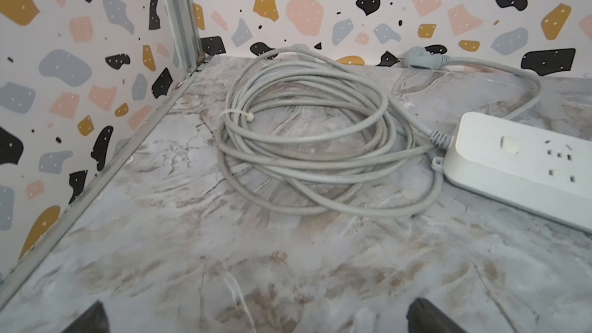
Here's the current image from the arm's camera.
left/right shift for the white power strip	right 24.1 centimetres
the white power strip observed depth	23.1 centimetres
